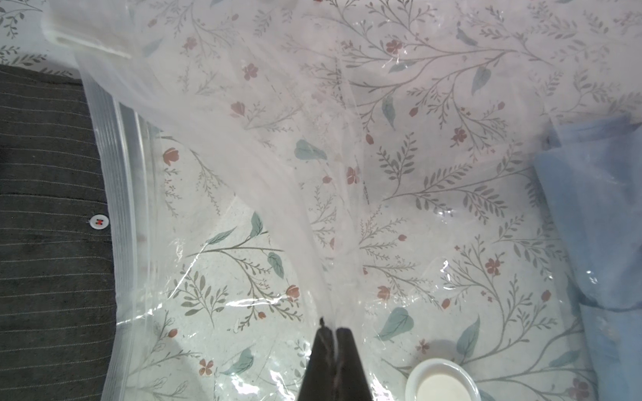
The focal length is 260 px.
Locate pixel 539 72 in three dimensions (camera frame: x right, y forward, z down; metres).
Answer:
(0.220, 0.245, -0.120)

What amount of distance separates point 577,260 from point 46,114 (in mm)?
466

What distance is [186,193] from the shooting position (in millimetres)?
246

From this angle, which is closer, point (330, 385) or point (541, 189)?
point (330, 385)

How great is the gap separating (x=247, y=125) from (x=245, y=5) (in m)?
0.13

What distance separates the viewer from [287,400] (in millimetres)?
210

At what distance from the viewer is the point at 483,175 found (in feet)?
0.76

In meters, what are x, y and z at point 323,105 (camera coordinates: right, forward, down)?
(0.003, 0.253, -0.088)

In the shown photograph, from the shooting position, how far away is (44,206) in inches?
8.39

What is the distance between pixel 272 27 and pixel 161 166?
17.3 centimetres

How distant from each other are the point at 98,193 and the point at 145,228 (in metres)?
0.04

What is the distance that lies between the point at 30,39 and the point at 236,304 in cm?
34.1

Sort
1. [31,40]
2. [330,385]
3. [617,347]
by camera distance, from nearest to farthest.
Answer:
[330,385], [617,347], [31,40]

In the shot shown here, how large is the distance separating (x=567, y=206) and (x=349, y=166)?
19.1cm

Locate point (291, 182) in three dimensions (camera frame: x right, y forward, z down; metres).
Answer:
(-0.027, 0.242, -0.016)

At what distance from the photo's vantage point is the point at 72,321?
20.7cm

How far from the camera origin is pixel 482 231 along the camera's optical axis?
0.22m

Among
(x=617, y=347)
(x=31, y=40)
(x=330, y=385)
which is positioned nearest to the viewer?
(x=330, y=385)

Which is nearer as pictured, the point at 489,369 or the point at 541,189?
the point at 489,369

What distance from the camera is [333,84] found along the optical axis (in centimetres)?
25.7

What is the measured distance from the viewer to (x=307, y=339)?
0.22 meters

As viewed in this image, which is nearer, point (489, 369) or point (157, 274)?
point (489, 369)

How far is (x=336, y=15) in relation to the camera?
0.27 m
